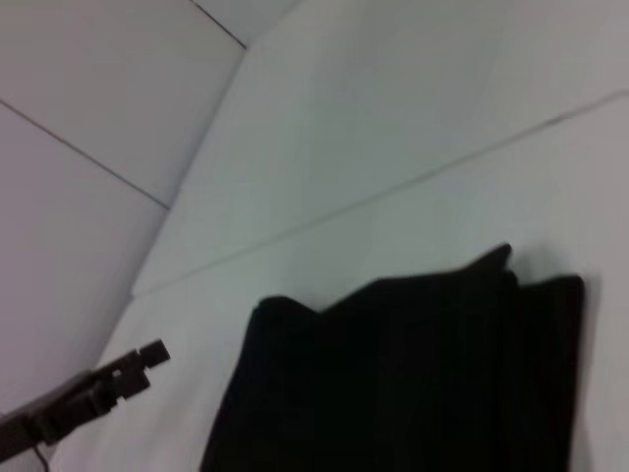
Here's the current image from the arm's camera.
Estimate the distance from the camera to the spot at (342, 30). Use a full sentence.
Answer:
The range from the camera to the spot at (342, 30) is 0.819 m.
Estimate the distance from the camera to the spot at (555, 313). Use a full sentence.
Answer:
The range from the camera to the spot at (555, 313) is 0.309 m.
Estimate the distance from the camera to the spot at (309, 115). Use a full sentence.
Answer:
The range from the camera to the spot at (309, 115) is 0.742 m.
